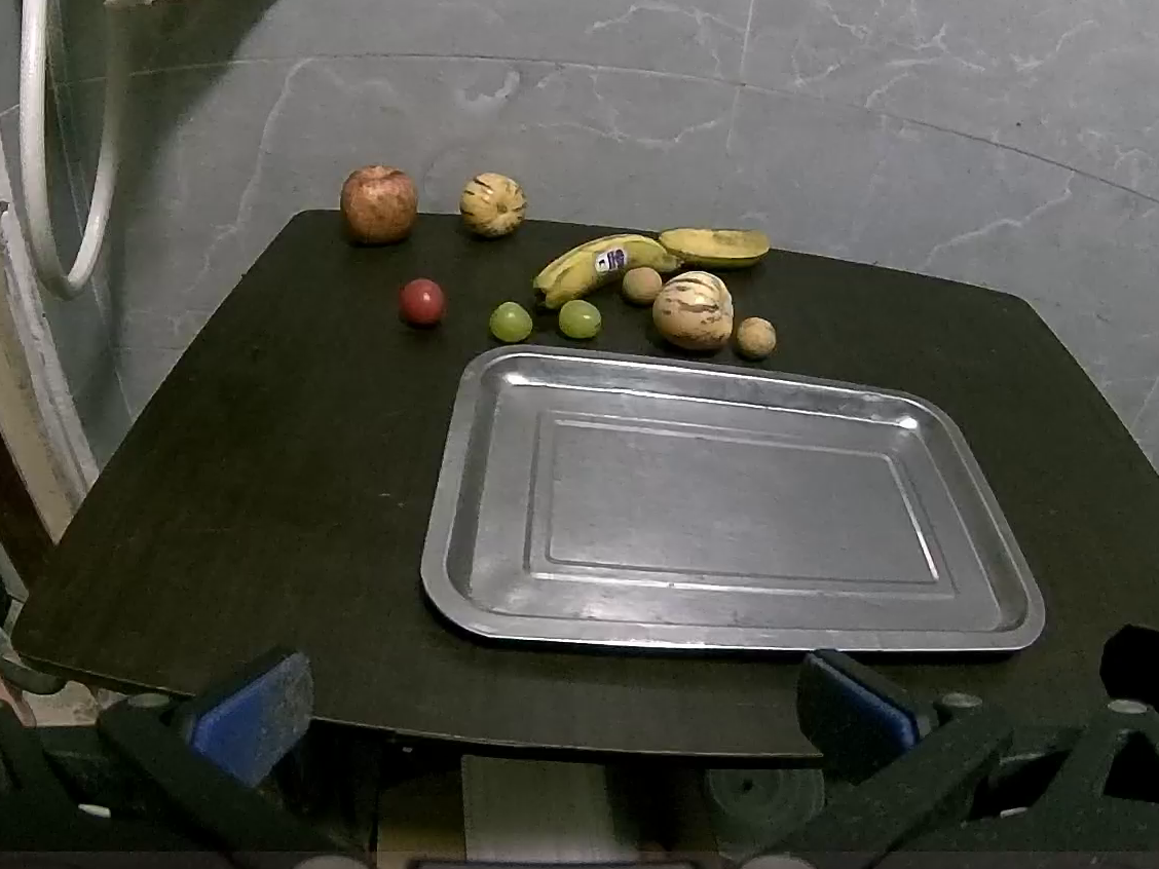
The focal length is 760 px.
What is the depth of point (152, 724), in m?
0.084
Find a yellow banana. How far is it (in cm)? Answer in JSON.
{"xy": [589, 266], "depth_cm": 51.2}
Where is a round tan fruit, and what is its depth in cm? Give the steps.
Position in the image: (692, 307)
Endpoints: (652, 311), (732, 311)
Size in pixels = 732 − 652 = 80 px
Actual size ≈ 5.0 cm
Distance from the camera = focal length × actual size / size in pixels = 760 × 5.0 / 80 = 47.5 cm
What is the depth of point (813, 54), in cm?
52.8
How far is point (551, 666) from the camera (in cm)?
30.6
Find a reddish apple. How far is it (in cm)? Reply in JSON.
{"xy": [418, 298], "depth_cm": 47.6}
